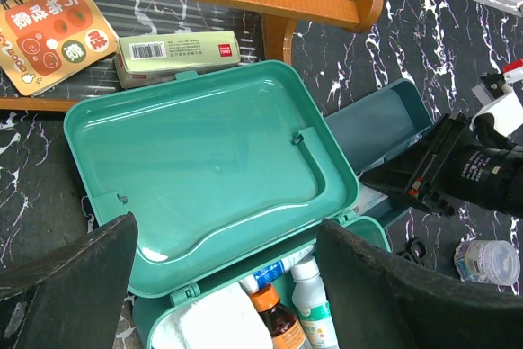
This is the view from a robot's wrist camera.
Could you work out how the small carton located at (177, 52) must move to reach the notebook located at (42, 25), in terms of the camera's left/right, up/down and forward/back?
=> 12.5 cm left / 2.5 cm up / 0.3 cm back
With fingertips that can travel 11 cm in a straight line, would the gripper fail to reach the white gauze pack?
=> yes
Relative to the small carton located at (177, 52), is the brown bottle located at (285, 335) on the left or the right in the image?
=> right
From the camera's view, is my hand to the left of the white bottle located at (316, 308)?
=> yes
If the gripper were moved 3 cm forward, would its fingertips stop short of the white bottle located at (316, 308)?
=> yes
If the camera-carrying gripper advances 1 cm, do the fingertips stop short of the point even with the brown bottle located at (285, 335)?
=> yes
